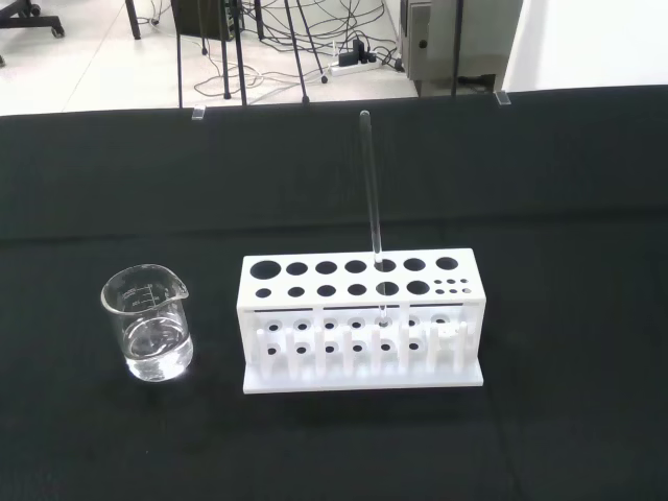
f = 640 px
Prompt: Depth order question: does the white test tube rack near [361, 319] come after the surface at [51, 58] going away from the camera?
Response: nope

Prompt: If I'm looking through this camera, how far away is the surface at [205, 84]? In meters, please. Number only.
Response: 2.78

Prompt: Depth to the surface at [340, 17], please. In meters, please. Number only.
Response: 3.33

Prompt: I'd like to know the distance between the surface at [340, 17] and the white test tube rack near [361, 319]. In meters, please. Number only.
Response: 3.02

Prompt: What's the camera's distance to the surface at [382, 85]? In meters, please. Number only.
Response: 2.76

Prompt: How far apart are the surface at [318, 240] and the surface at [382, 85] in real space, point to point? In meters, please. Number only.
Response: 2.11

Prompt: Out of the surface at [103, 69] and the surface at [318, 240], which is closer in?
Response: surface at [318, 240]

